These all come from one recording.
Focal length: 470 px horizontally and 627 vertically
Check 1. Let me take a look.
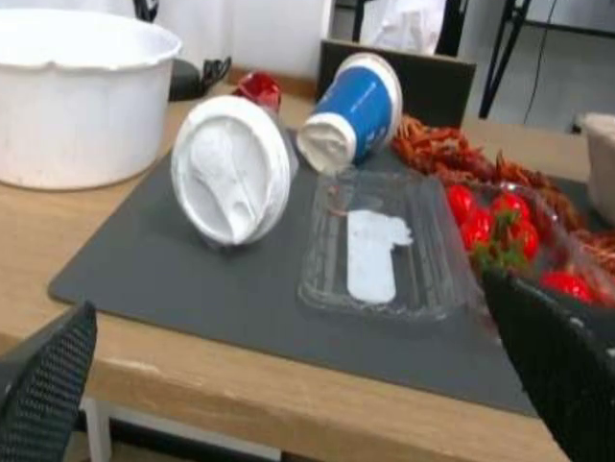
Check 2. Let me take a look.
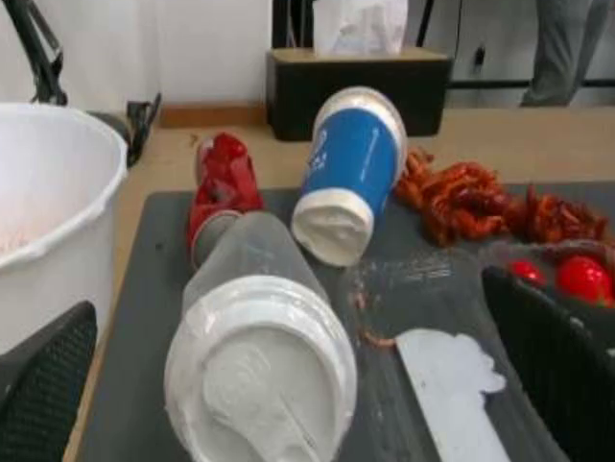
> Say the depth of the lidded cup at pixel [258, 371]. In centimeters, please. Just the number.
20.7
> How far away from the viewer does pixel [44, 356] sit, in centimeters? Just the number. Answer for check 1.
8.4
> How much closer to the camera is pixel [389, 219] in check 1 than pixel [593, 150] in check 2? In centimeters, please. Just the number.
21.7
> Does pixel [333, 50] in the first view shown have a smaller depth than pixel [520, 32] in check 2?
Yes.
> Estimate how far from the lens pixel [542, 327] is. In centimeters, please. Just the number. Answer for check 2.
10.6
